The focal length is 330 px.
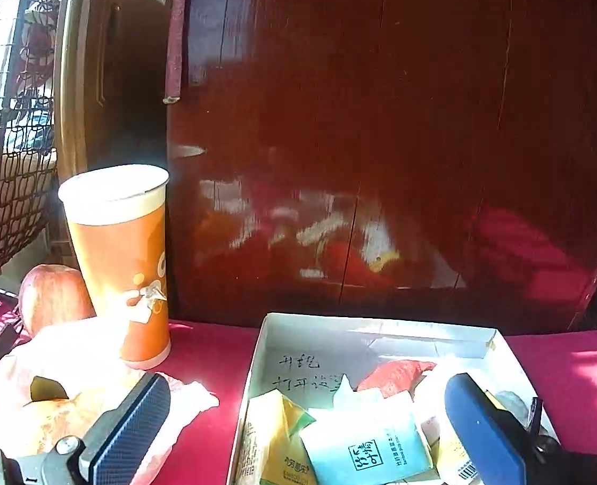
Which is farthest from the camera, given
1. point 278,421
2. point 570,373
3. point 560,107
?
point 570,373

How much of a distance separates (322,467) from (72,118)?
0.35 metres

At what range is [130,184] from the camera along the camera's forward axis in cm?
22.5

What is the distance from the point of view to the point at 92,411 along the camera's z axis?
13.9 cm

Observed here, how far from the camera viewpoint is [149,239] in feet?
0.72

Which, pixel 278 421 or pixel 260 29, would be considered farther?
pixel 260 29

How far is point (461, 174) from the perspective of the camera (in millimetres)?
270

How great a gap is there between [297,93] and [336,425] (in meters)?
0.24

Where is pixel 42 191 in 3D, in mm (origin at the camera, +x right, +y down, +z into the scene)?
(-585, -135, 577)

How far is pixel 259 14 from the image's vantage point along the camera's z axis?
0.21 m

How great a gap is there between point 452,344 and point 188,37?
38.1cm

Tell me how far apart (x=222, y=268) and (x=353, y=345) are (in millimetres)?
148

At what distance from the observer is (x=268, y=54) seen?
0.23 metres

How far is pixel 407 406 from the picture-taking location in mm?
170

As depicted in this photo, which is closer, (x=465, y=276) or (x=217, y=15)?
(x=217, y=15)

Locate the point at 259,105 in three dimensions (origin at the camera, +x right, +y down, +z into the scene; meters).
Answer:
(-0.031, -0.111, 0.247)

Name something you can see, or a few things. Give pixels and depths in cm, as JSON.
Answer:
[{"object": "light blue tissue pack", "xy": [366, 450], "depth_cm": 16.4}, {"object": "apple", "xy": [55, 296], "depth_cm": 23.7}, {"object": "red packet", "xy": [393, 373], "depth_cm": 25.0}, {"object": "dark red wooden panel", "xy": [390, 104], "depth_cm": 24.6}, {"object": "yellow-green carton", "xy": [276, 455], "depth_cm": 16.2}, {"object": "pale wrapper", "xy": [92, 354], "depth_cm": 17.7}]

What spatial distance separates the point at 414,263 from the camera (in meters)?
0.31
